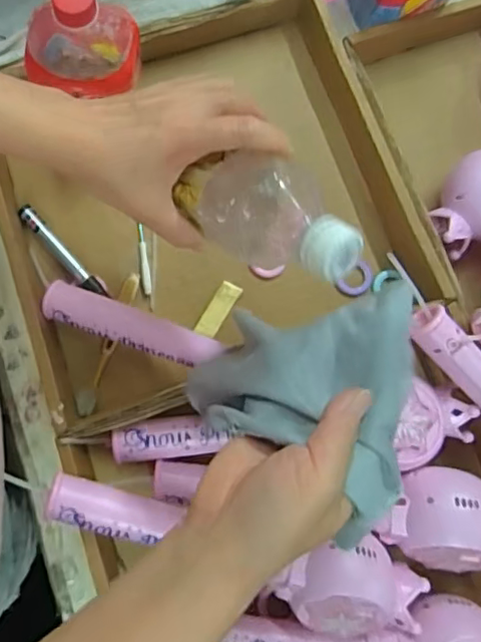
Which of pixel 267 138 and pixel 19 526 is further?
pixel 19 526

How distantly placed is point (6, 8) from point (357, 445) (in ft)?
1.68

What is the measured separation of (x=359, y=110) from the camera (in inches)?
21.92

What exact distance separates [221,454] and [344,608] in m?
0.21

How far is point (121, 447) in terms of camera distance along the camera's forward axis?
1.707 ft

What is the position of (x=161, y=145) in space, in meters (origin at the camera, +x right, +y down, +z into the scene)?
(-0.047, -0.104, 0.323)

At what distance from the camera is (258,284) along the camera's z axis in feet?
1.93

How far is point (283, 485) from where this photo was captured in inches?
12.50

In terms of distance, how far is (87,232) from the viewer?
56.4 centimetres

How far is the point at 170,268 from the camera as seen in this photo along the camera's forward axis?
57.5cm

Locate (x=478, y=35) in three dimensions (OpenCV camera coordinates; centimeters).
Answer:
(26.0, -31.7, 63.0)

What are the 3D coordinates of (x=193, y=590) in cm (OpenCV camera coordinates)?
(-2.6, 12.9, 31.1)

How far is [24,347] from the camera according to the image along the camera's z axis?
0.55m

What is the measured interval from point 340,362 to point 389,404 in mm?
35

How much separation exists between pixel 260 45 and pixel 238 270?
256 mm

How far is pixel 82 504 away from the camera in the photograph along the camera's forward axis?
47.3 cm

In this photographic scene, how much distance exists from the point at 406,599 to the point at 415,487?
8.5 centimetres

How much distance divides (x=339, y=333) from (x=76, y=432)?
0.25 metres

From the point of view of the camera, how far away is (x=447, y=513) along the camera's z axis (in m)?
0.51
